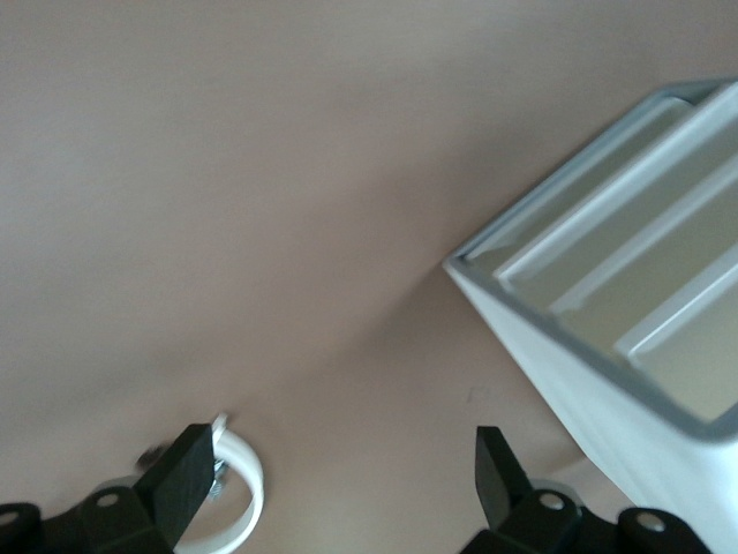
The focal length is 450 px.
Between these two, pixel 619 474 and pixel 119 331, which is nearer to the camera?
pixel 119 331

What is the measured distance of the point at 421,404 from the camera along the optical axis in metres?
0.495

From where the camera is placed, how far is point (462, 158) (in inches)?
16.38

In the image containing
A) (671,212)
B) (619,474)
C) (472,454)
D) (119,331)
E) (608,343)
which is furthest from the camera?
(472,454)

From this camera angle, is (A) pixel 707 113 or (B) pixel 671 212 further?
(A) pixel 707 113

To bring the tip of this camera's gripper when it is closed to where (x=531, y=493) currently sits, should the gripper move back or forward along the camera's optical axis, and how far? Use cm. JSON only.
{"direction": "back", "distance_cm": 5.2}

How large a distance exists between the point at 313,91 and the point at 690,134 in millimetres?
312

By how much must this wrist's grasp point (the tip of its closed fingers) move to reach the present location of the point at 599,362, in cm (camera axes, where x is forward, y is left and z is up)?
(8.7, -13.8, 1.6)

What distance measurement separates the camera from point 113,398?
41.0cm

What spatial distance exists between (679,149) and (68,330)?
1.761ft

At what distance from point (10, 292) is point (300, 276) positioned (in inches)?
9.22

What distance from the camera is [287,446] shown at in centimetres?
47.1

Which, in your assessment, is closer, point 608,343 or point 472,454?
point 608,343

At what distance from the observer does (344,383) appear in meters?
0.463

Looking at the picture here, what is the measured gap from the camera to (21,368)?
382mm

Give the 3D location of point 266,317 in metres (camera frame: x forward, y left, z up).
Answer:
(0.420, 0.099, -0.034)

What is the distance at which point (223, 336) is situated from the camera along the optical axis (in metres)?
0.416

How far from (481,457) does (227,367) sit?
33.4 centimetres

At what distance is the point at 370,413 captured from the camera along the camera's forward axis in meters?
0.483

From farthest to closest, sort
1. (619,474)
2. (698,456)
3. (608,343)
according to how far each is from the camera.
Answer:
(619,474)
(608,343)
(698,456)

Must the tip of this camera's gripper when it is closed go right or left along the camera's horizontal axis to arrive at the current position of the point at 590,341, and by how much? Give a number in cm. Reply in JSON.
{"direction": "right", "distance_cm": 14.2}

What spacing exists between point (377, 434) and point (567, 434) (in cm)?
25.4

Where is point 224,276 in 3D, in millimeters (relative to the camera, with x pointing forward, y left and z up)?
(398, 132, 5)

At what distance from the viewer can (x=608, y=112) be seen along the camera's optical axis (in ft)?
1.432

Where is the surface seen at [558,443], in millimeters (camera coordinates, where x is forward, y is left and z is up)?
(566, -237, -206)

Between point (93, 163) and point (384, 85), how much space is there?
24.1 centimetres

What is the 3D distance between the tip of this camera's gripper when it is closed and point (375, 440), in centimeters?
35.1
